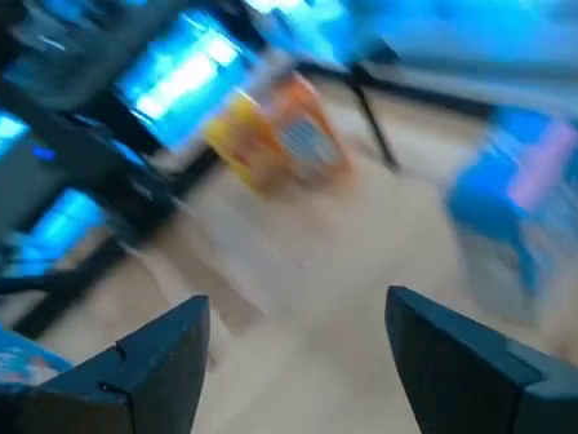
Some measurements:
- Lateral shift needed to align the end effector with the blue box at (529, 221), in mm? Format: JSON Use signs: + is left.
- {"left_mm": -125}
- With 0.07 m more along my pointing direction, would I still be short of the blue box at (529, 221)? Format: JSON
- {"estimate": true}
